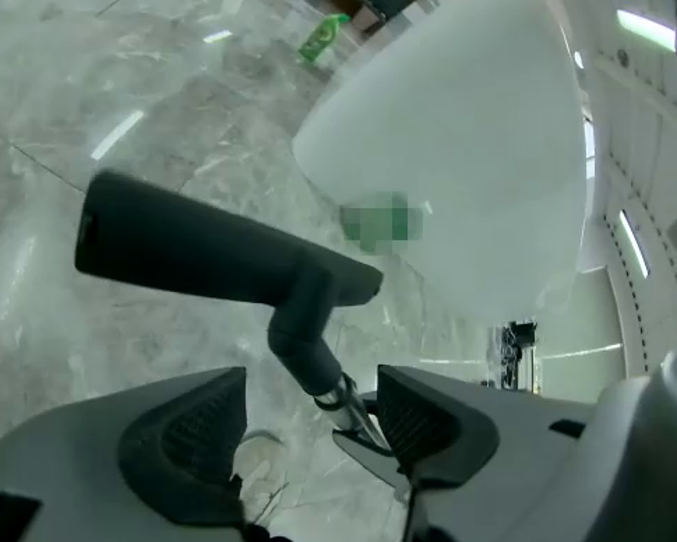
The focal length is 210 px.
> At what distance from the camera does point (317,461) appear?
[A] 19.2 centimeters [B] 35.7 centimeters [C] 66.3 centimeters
B
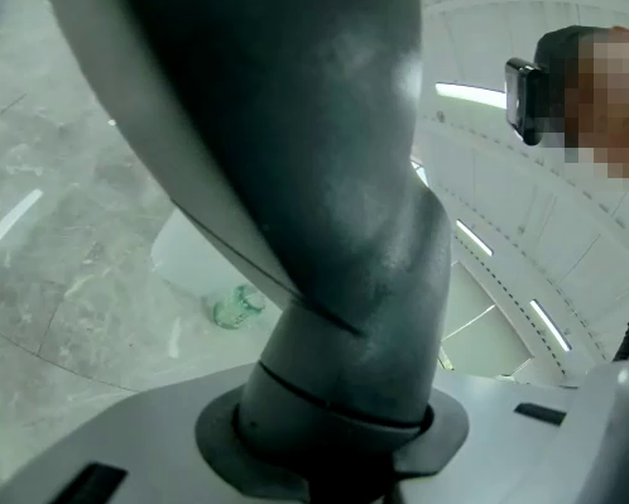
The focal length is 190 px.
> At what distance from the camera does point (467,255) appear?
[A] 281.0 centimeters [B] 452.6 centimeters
B
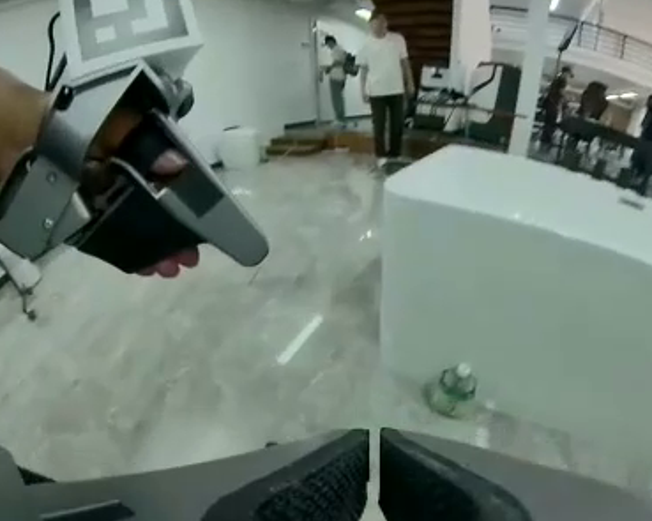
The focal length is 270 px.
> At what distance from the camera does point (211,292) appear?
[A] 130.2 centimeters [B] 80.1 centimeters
A
